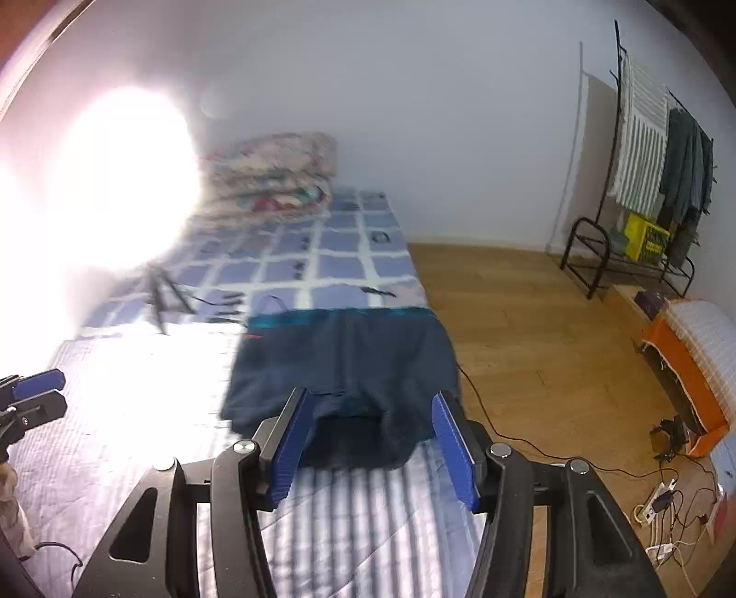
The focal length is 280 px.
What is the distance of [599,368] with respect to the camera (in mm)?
848

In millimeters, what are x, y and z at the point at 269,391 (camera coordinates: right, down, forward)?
(-125, 93, 330)

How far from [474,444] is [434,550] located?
264mm

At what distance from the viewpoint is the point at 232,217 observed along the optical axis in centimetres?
91.7

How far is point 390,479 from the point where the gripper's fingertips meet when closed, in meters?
0.235

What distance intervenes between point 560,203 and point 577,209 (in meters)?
0.171

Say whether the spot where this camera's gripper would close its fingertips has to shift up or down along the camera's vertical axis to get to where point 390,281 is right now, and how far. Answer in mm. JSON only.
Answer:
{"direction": "up", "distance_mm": 120}

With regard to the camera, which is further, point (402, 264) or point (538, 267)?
point (538, 267)

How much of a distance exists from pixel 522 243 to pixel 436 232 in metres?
0.668

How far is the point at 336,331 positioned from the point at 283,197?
2.358ft

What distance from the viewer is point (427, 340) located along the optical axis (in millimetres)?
385

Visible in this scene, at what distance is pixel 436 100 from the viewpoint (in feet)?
3.878

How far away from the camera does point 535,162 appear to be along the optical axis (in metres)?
1.374

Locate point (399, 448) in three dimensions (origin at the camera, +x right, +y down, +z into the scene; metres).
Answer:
(0.034, 0.145, 0.289)

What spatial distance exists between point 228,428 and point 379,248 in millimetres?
615

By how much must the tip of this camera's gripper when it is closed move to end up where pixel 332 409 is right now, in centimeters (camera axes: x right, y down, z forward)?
(-4.3, 6.8, 17.8)

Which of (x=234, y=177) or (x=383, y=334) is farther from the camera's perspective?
(x=234, y=177)

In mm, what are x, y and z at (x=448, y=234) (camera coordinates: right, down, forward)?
(496, -521, 1684)

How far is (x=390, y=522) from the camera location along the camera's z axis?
25.6cm

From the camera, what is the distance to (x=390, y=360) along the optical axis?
369 millimetres

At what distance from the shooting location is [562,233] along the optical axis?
165.5cm

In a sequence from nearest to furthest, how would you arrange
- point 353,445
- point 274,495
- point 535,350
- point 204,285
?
point 274,495 < point 353,445 < point 204,285 < point 535,350

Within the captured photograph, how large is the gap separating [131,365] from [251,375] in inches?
13.27

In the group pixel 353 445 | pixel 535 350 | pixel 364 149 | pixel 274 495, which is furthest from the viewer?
pixel 364 149

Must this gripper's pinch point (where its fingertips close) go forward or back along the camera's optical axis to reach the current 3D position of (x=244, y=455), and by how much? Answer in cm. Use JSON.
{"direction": "back", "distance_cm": 6.2}

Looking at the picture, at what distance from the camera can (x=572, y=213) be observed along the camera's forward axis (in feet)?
5.116

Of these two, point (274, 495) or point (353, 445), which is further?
point (353, 445)
